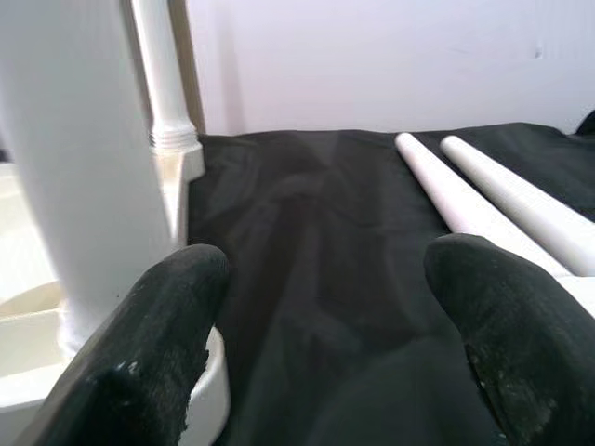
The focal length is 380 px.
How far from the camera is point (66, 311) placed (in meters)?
0.13

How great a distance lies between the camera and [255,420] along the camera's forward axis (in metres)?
0.18

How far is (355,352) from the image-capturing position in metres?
0.21

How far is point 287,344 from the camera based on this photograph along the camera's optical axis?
0.22 metres

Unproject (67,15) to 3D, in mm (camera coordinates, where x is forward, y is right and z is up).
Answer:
(102, -63, 55)

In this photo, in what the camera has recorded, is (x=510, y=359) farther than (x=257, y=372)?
No

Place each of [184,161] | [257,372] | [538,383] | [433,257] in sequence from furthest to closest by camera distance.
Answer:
[184,161] → [257,372] → [433,257] → [538,383]

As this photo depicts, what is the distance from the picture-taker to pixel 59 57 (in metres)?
0.10

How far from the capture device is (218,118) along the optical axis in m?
0.66

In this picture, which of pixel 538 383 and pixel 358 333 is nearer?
pixel 538 383

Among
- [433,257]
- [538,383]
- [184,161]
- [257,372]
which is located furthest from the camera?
[184,161]

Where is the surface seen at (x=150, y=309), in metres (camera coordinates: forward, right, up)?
(0.067, -0.026, -0.016)

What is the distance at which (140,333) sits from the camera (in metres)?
0.06

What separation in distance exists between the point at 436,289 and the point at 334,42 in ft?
1.87

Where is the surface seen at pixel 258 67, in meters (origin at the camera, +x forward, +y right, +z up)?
(0.620, -0.064, 0.250)

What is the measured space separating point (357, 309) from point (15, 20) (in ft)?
0.70

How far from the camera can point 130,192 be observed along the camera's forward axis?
126mm

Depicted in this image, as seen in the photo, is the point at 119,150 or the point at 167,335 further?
the point at 119,150

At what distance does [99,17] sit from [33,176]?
0.05 metres

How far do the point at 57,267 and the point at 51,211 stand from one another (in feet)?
0.07

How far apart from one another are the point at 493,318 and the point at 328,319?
169 mm

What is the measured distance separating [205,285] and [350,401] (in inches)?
5.34

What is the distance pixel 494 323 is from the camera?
2.84 inches
